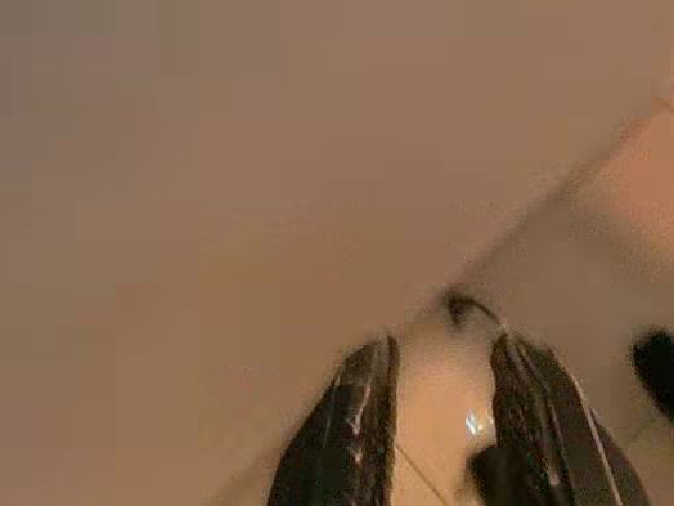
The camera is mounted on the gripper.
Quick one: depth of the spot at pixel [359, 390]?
3.5 in

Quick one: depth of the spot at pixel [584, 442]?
2.9 in

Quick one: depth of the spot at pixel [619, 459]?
2.9 in

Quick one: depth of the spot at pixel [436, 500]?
24.4 in

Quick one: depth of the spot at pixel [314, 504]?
2.7 in

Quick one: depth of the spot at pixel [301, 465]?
3.0 in

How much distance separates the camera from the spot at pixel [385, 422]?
3.5 in

